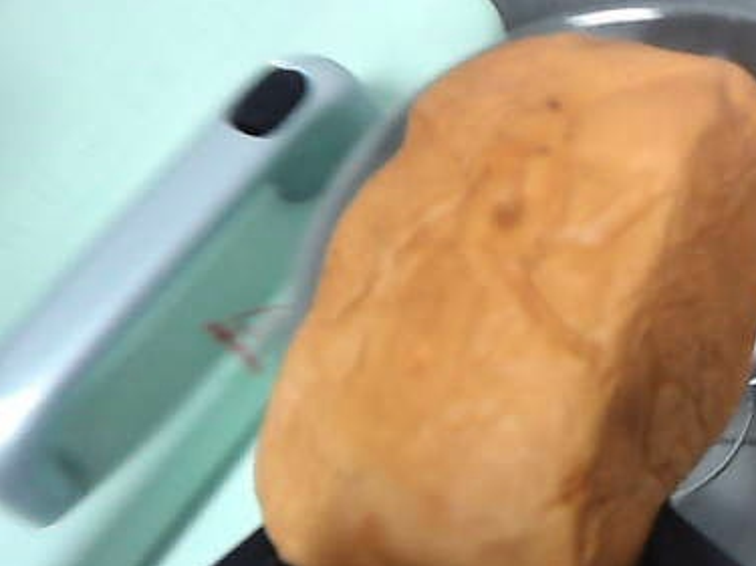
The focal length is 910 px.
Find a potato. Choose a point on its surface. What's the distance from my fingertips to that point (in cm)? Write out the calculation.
Where the fingertips would meet: pixel (472, 533), depth ≈ 12.3 cm
Potato: pixel (529, 361), depth ≈ 8.4 cm
Forward = object depth - fingertip depth = 8.4 - 12.3 = -3.9 cm
Right of the fingertips ≈ 0.5 cm
Down from the fingertips ≈ -2.5 cm
Distance = sqrt(forward^2 + right^2 + down^2) = sqrt((-3.9)^2 + 0.5^2 + (-2.5)^2) = 4.7 cm
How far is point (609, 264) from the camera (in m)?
0.085
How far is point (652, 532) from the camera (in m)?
0.108
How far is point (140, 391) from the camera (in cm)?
24.4
